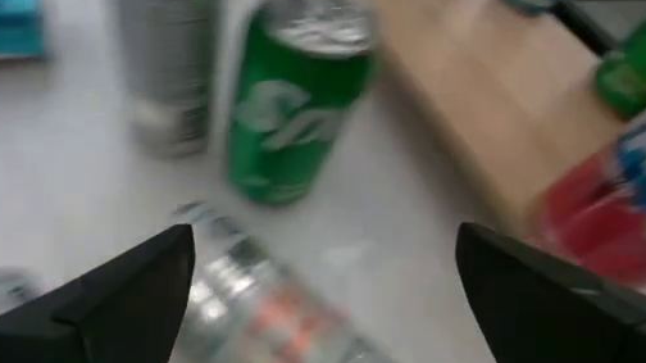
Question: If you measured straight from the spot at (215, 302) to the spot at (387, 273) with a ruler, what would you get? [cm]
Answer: 12.0cm

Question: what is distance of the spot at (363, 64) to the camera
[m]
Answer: 0.177m

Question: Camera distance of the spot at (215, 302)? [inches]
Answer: 6.9in

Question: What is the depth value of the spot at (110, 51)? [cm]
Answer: 30.1cm

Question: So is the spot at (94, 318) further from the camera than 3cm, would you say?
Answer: yes

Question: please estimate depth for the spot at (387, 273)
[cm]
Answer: 25.9cm

